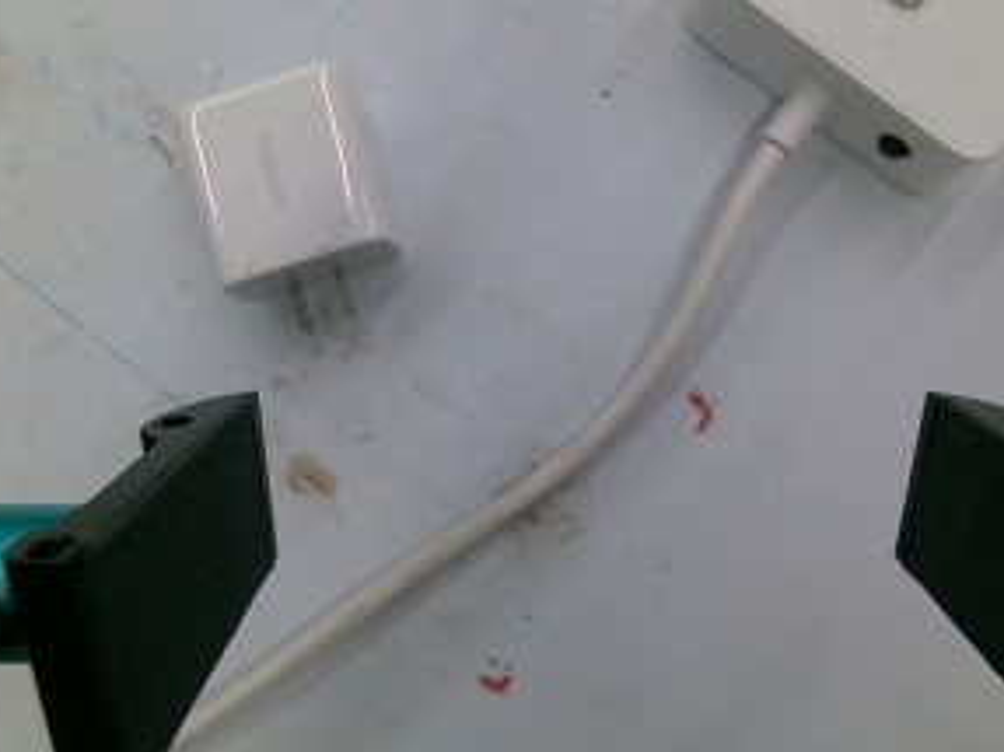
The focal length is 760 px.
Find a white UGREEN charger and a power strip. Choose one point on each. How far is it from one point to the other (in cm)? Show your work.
White UGREEN charger: pixel (292, 201), depth ≈ 19.3 cm
Power strip: pixel (935, 71), depth ≈ 18.3 cm
Difference in the image plane ≈ 16.1 cm
Depth difference = 19.3 - 18.3 = 1.0 cm
Total distance = √(difference in the image plane² + depth difference²) = √(16.1² + 1.0²) = 16.1 cm
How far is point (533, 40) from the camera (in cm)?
21.6
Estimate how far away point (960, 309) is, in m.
0.210
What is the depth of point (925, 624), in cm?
21.2
